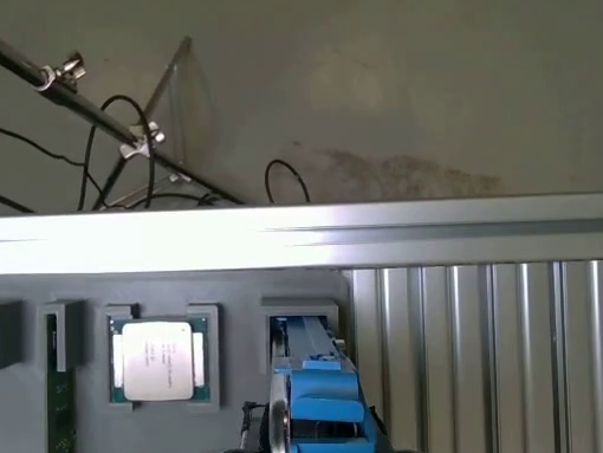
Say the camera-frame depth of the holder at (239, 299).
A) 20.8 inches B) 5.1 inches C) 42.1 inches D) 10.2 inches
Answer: D
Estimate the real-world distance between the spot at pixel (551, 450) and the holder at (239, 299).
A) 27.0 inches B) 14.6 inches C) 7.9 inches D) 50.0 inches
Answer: C
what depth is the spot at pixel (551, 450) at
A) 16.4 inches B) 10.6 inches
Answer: B
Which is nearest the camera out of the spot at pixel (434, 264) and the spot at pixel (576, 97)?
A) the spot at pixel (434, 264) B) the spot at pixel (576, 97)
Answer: A
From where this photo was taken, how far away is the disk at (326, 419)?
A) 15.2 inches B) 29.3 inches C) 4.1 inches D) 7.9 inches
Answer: C
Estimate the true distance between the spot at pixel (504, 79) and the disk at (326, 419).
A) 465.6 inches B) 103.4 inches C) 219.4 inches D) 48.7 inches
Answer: D
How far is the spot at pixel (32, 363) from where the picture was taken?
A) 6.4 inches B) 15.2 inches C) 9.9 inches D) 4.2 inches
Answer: C
